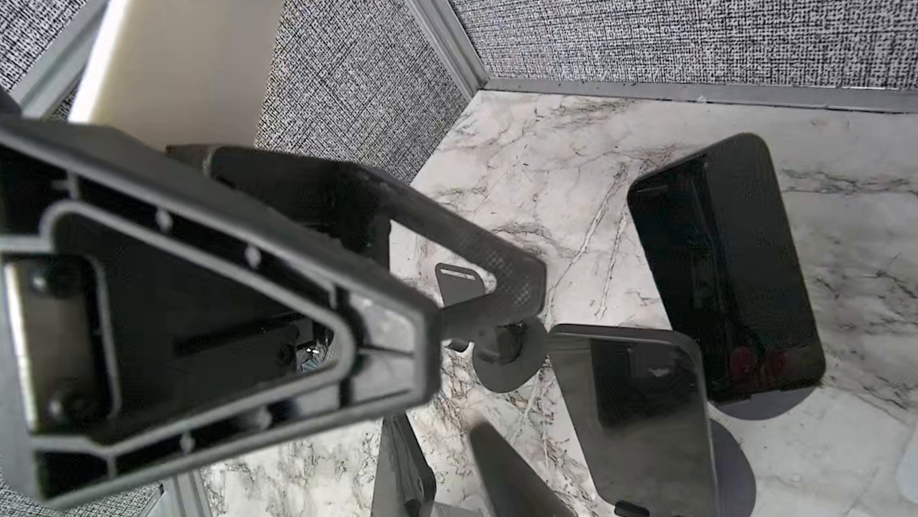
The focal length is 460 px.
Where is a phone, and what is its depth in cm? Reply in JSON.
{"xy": [710, 217], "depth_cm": 25.6}
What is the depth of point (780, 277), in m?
0.255
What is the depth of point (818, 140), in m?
0.387
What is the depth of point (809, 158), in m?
0.383
